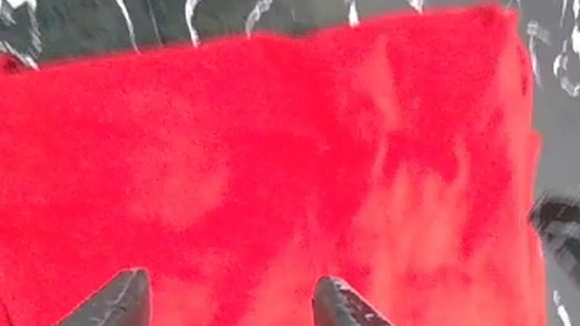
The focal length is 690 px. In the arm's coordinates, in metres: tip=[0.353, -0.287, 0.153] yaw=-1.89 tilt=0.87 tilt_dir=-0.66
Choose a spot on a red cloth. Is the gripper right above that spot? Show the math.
Red cloth: pixel (244, 167)
Where the gripper would land: (121, 242)
Offset right in the picture ≈ 0.047 m
Offset up in the picture ≈ 0.028 m
Picture right, in the arm's axes = (cos(yaw), sin(yaw)) = (cos(-1.89), sin(-1.89)) = (-0.314, -0.949)
Picture up, in the arm's axes = (-sin(yaw), cos(yaw)) = (0.949, -0.314)
Move = offset right × picture right + offset up × picture up = 0.047 × (-0.314, -0.949) + 0.028 × (0.949, -0.314) = (0.012, -0.053) m
Goal = tip + move = (0.353, -0.287) + (0.012, -0.053) = (0.365, -0.340) m
Distance to move = √(0.012² + (-0.053)²) = 0.054 m
Lined up (within 0.02 m)? 0.054 ≥ 0.02, so no
